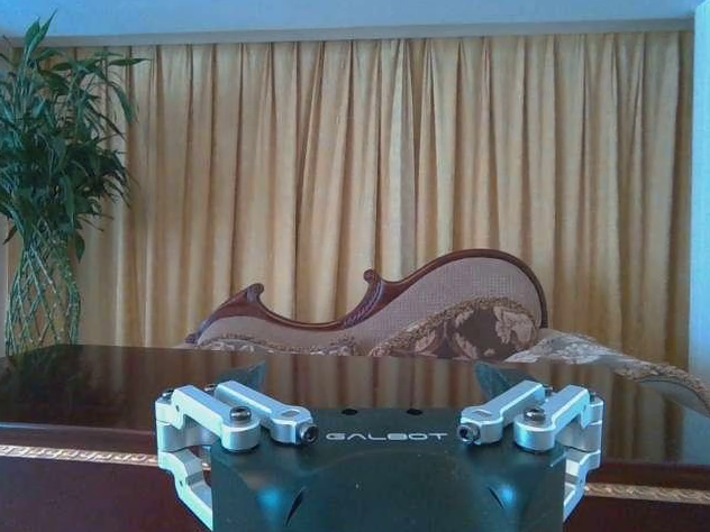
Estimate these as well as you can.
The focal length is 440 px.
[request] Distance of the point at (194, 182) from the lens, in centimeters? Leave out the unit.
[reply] 272.7
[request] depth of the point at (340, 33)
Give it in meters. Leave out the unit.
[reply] 2.588
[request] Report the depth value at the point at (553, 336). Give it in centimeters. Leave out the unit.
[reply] 177.1
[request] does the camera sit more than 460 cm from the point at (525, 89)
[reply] No
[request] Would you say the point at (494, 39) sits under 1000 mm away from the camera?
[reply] No
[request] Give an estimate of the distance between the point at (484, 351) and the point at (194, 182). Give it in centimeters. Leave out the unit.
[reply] 199.7
